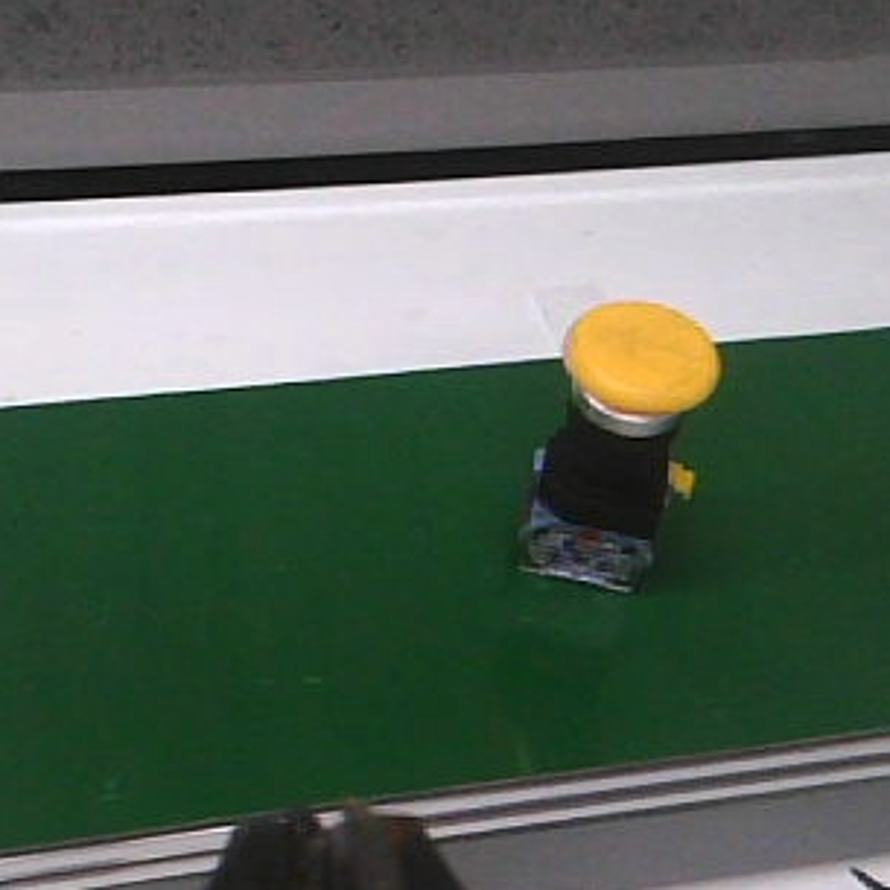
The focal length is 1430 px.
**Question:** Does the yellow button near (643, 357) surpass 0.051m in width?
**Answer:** No.

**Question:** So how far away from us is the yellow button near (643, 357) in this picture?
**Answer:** 13.5in.

